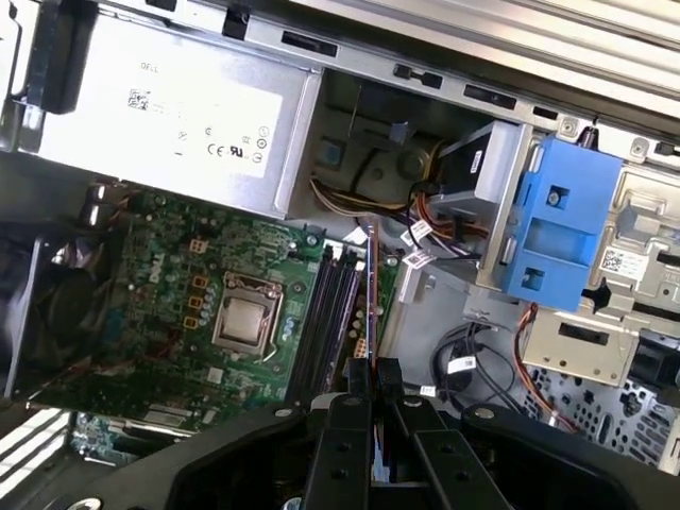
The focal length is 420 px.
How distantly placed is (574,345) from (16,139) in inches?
12.13

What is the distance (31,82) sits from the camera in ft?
0.643

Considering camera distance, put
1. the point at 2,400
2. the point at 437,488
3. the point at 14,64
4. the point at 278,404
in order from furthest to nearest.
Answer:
1. the point at 2,400
2. the point at 14,64
3. the point at 278,404
4. the point at 437,488

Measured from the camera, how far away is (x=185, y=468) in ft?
0.278

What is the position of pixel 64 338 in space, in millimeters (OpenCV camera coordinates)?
(-176, 50, 265)

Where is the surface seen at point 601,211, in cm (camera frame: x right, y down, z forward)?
(13.3, -2.4, 21.2)

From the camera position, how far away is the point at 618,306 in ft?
0.730

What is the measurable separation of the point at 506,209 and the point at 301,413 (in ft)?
0.511

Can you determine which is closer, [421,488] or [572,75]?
[421,488]

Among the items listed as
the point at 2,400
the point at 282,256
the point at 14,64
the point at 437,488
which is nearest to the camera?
the point at 437,488

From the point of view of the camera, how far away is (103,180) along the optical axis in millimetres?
293

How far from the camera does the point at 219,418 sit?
329 mm

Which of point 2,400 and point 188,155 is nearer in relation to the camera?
point 188,155

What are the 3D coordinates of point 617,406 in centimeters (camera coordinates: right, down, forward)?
(18.8, 10.0, 28.2)

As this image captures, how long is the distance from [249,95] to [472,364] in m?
0.269

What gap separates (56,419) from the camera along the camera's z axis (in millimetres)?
347

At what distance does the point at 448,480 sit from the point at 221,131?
19.0cm

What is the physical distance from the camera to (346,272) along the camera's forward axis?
359mm

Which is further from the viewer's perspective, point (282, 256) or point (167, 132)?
point (282, 256)

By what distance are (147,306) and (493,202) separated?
0.972 feet

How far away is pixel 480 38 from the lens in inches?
7.75

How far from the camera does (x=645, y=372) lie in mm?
258

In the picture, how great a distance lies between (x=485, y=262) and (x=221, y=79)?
16.4cm
